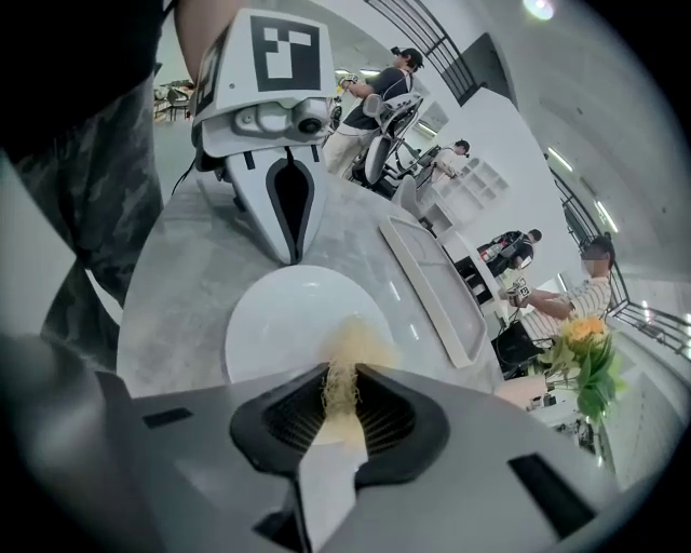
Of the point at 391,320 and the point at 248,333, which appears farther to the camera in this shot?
the point at 391,320

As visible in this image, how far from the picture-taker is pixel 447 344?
22.6 cm

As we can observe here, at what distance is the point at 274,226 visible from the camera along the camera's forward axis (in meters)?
0.124

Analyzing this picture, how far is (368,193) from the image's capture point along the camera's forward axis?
43.3cm

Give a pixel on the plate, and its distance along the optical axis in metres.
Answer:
(283, 323), 0.128 metres

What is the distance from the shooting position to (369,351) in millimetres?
133

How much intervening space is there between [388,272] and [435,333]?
0.128 m

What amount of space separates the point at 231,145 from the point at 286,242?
86mm

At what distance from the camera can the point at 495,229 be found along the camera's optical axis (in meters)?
2.202

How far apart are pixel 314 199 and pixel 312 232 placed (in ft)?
0.105

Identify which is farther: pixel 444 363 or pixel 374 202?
pixel 374 202

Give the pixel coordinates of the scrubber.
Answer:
[342, 362]

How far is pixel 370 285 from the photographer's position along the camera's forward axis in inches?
8.56

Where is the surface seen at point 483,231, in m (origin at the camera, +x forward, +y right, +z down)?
(2.357, 2.446, -0.828)

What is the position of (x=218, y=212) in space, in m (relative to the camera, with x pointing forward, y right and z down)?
(0.151, -0.144, -0.075)

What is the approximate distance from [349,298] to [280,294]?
7.3 centimetres

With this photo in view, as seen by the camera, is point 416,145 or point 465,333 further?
point 416,145

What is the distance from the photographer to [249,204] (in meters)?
0.105

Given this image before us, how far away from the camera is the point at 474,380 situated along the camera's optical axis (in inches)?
9.33
